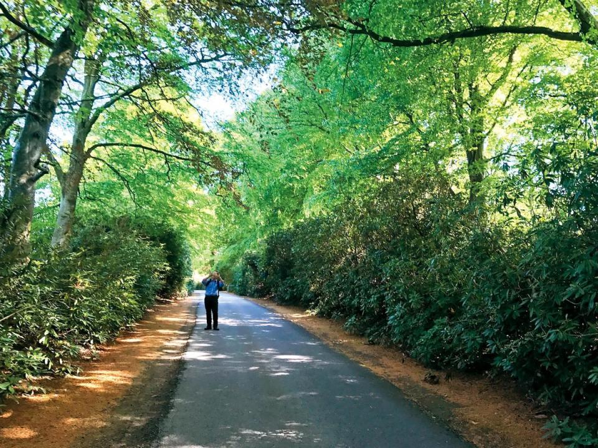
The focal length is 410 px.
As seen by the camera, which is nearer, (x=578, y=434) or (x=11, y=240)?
(x=578, y=434)

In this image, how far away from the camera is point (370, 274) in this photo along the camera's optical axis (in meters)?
10.9

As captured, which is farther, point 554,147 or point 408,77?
point 408,77

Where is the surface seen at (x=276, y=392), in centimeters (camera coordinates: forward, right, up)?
(596, -32, -243)

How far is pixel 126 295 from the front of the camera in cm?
910

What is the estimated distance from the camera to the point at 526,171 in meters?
5.39

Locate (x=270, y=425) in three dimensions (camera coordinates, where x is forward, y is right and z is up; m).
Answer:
(4.70, -0.32, -2.29)

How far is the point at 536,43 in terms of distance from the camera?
11.7 m

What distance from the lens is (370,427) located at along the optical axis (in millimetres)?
4672

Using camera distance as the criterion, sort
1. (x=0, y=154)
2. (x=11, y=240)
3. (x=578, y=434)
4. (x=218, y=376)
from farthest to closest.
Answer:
(x=0, y=154) → (x=218, y=376) → (x=11, y=240) → (x=578, y=434)

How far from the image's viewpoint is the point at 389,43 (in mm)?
10062

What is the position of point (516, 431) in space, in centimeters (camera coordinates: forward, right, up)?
(471, 248, -237)

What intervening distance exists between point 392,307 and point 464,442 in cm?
466

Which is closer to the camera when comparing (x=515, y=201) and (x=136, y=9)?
(x=515, y=201)

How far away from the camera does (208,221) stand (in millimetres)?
18438

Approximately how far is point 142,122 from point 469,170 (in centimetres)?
1021

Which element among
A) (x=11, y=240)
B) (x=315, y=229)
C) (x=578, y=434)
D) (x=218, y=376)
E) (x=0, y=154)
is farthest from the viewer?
(x=315, y=229)

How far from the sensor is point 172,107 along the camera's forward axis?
16.9 metres

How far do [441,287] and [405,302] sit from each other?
1.48 m

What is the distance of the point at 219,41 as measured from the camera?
22.3 ft

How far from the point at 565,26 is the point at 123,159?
14567 millimetres

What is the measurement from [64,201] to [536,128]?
12.6 metres

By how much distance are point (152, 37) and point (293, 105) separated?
685cm
